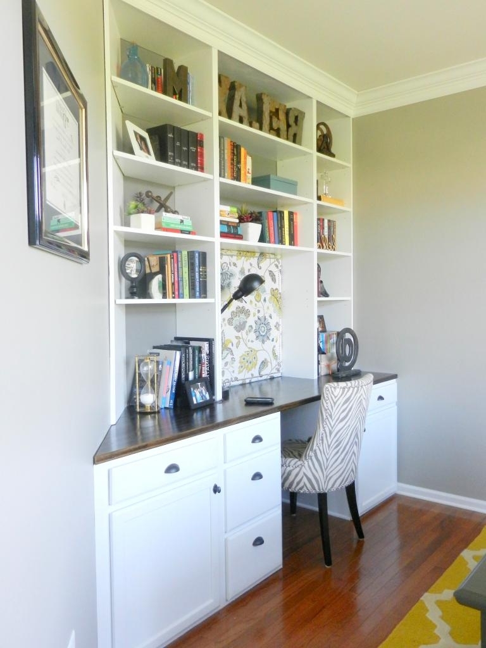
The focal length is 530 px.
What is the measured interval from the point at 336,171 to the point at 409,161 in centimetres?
50

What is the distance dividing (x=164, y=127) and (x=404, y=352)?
207cm

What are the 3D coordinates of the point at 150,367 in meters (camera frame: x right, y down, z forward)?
(-0.42, 0.20, 2.40)

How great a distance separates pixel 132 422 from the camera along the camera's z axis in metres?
2.20

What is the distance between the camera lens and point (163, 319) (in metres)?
2.77

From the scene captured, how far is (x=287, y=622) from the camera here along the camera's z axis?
214 centimetres

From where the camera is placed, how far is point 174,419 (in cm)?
222

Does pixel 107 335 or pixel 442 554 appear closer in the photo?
pixel 107 335

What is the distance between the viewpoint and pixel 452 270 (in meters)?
3.26

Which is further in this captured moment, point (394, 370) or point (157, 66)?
point (394, 370)

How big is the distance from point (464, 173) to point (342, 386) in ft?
5.53

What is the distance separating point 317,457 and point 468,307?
1421 mm

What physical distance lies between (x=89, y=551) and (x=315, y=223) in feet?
7.67

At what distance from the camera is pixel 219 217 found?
2.77 meters

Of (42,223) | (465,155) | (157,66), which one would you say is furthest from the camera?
(465,155)

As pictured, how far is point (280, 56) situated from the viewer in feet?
9.57

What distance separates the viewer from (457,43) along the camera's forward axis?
2834mm

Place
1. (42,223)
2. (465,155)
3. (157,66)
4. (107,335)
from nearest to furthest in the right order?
(42,223) < (107,335) < (157,66) < (465,155)

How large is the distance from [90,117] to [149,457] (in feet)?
3.91

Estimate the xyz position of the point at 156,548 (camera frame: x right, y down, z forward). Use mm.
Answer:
(-312, 813, 1905)

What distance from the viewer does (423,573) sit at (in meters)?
2.50

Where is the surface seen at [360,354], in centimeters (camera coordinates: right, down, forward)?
(82, 21, 368)

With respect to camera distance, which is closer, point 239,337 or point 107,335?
point 107,335
